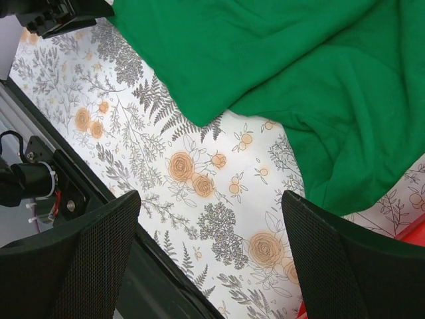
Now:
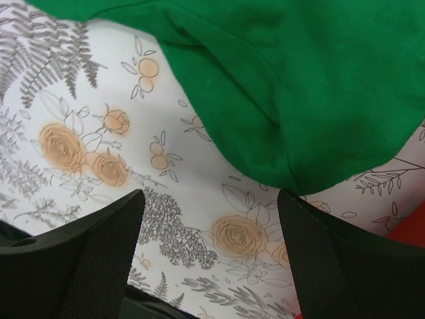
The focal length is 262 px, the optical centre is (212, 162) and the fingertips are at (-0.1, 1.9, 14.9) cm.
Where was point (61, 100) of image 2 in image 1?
[193, 142]
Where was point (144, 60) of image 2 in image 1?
[245, 134]
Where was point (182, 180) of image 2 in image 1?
[243, 203]
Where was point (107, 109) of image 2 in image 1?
[216, 152]
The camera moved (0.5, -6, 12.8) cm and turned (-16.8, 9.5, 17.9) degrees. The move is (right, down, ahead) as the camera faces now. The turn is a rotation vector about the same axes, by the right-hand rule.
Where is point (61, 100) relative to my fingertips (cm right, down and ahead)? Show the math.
Same point in image 1: (193, 142)
Lens distortion: small
Corrected for the turn = (193, 142) rotated by (16.8, -9.5, -17.9) degrees = (127, 75)
Disparity in x = 127 - 61 = 66 px
Pixels from centre = 127 - 212 = -85 px
Depth = (focal length * move right - pixels from centre * move ahead) / disparity = (262 * 0.5 - (-85) * 12.8) / 66 = (131 - (-1088)) / 66 = 1219 / 66 = 18.5 cm
Right of the camera = (x - centre x) * depth / focal length = (61 - 212) * 18.5 / 262 = -10.7 cm
Down from the camera = (y - centre y) * depth / focal length = (100 - 162) * 18.5 / 262 = -4.4 cm
Offset = (right, down, depth) - fingertips = (-10.7, -4.4, 18.5) - (-0.1, 1.9, 14.9) = (-10.6, -6.3, 3.6) cm
Is that point where the fingertips would close? no
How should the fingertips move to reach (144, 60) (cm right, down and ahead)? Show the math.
Same point in image 1: (245, 134)
Lens distortion: small
Corrected for the turn = (245, 134) rotated by (16.8, -9.5, -17.9) degrees = (179, 50)
Disparity in x = 179 - 144 = 35 px
Pixels from centre = 179 - 212 = -33 px
Depth = (focal length * move right - pixels from centre * move ahead) / disparity = (262 * 0.5 - (-33) * 12.8) / 35 = (131 - (-422.4)) / 35 = 553.4 / 35 = 15.8 cm
Right of the camera = (x - centre x) * depth / focal length = (144 - 212) * 15.8 / 262 = -4.1 cm
Down from the camera = (y - centre y) * depth / focal length = (60 - 162) * 15.8 / 262 = -6.2 cm
Offset = (right, down, depth) - fingertips = (-4.1, -6.2, 15.8) - (-0.1, 1.9, 14.9) = (-4.0, -8.1, 0.9) cm
Is that point where the fingertips would close? no
